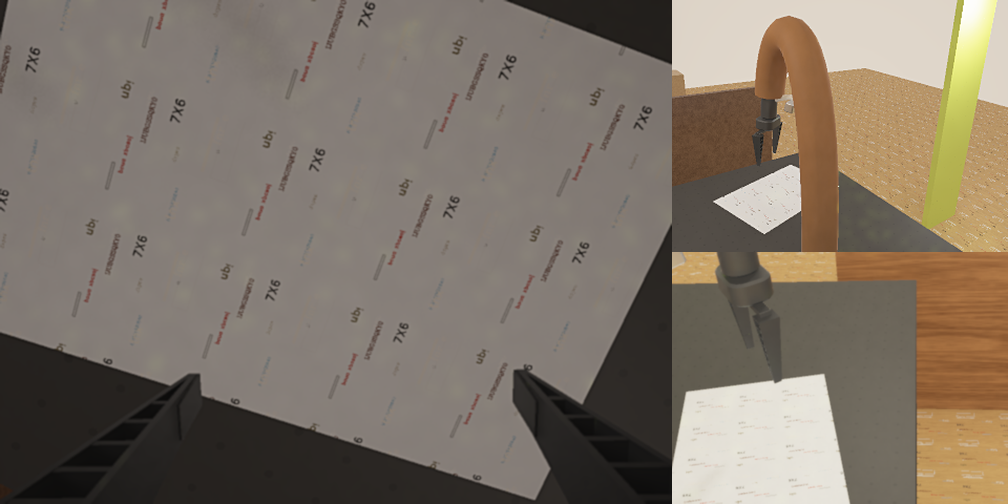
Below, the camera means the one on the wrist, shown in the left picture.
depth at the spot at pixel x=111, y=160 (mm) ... 262
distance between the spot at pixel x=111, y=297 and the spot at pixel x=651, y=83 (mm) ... 254
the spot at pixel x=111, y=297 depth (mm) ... 277
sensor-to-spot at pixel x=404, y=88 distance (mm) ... 254
